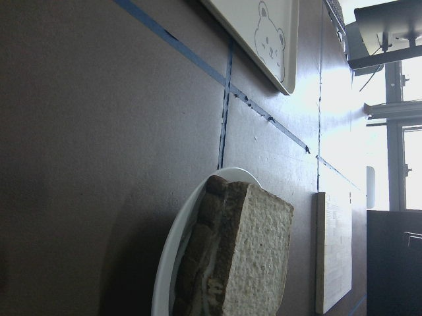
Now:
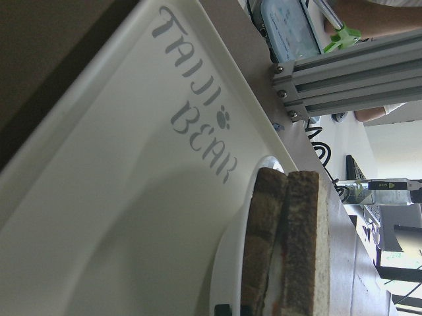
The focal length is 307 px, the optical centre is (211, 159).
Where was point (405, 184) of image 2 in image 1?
out of view
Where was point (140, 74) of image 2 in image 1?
out of view
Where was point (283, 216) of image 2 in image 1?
moved
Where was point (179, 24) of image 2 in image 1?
out of view
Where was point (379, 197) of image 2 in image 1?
out of view
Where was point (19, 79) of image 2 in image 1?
out of view
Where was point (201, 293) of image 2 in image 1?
out of view
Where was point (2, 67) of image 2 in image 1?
out of view
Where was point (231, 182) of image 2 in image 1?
out of view
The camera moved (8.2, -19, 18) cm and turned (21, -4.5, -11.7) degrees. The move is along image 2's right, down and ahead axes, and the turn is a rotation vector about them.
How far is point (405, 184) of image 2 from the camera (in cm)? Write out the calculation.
In image 1: out of view, so can't triangulate
Estimated depth ≈ 78.6 cm
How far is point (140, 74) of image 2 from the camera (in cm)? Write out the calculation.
In image 1: out of view, so can't triangulate
Estimated depth ≈ 18.7 cm
